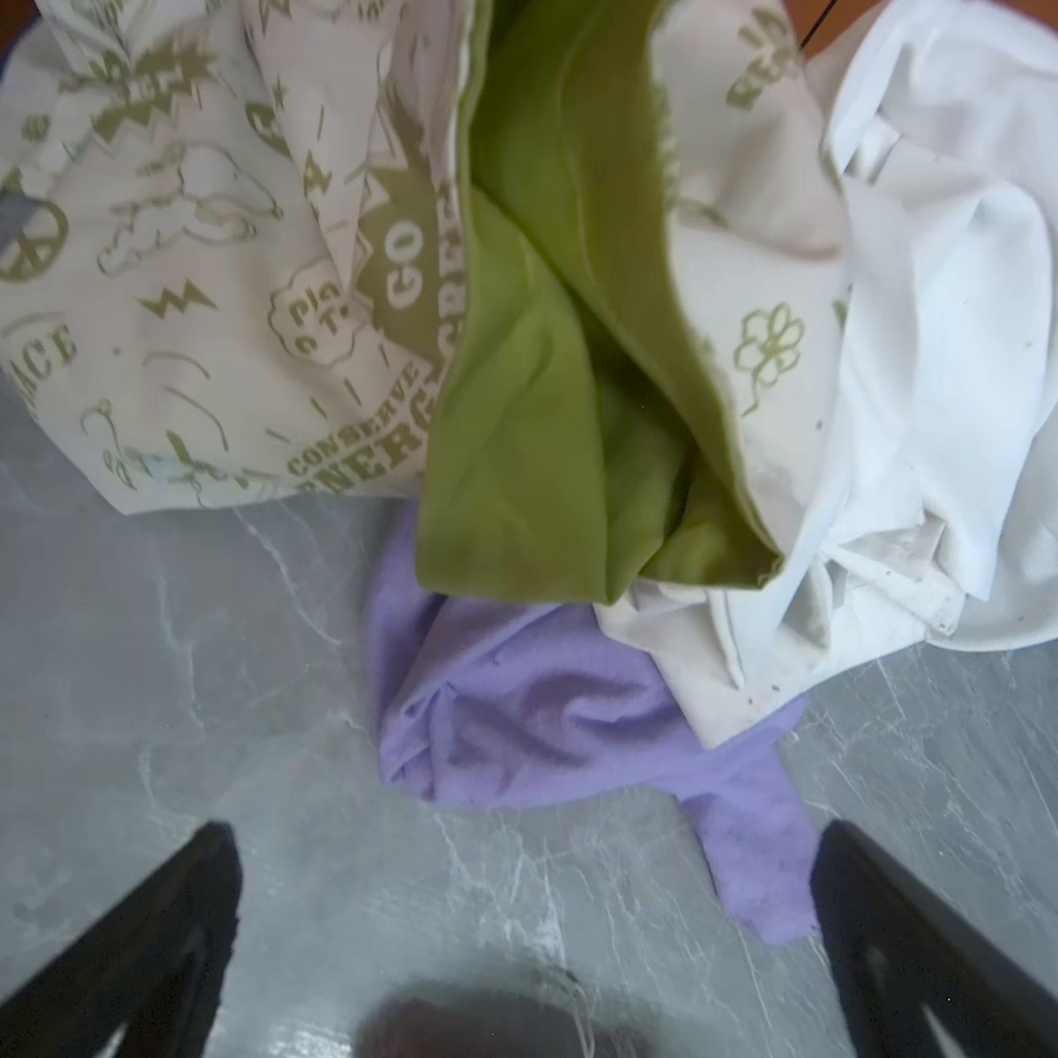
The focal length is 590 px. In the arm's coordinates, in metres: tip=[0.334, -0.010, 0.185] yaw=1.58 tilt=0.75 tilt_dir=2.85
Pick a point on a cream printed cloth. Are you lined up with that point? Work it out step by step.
Cream printed cloth: at (220, 302)
Where the gripper would land, going straight down: (432, 756)
Gap right in the picture ≈ -0.075 m
Gap up in the picture ≈ 0.132 m
Picture right, in the arm's axes = (cos(yaw), sin(yaw)) = (cos(1.58), sin(1.58)) = (-0.009, 1.000)
Picture up, in the arm's axes = (-sin(yaw), cos(yaw)) = (-1.000, -0.009)
Move = gap right * picture right + gap up * picture up = -0.075 * (-0.009, 1.000) + 0.132 * (-1.000, -0.009) = (-0.131, -0.076) m
Target = tip + move = (0.334, -0.010) + (-0.131, -0.076) = (0.203, -0.086) m
Length of the move = sqrt((-0.131)^2 + (-0.076)^2) = 0.151 m
Lined up (within 0.02 m)? 0.151 >= 0.02, so no
